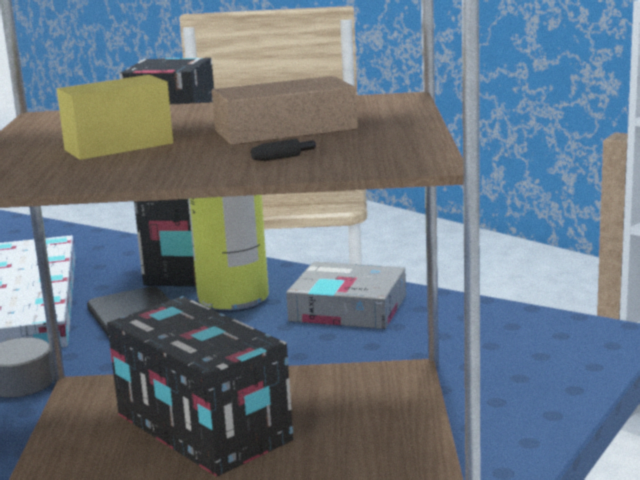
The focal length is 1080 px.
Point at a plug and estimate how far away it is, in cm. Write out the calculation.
Position in the image: (281, 149)
Edges: (251, 154), (315, 144)
Size in pixels = sqrt((315 - 251)^2 + (154 - 144)^2) = 65 px
Physical size: about 4.0 cm
Distance from the camera = focal length * physical size / size in pixels = 1080 * 4.0 / 65 = 66.5 cm
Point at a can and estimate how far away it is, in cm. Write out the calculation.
Position in the image: (229, 252)
Edges: (194, 256), (265, 251)
Size in pixels = sqrt((265 - 194)^2 + (256 - 251)^2) = 71 px
Physical size: about 6.4 cm
Distance from the camera = focal length * physical size / size in pixels = 1080 * 6.4 / 71 = 97.4 cm
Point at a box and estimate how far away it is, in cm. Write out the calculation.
Position in the image: (284, 109)
Edges: (214, 117), (356, 102)
Size in pixels = sqrt((356 - 214)^2 + (117 - 102)^2) = 143 px
Physical size: about 9.1 cm
Distance from the camera = focal length * physical size / size in pixels = 1080 * 9.1 / 143 = 68.7 cm
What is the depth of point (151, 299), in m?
1.000
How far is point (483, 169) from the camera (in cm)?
354.1
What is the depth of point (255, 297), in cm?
98.3
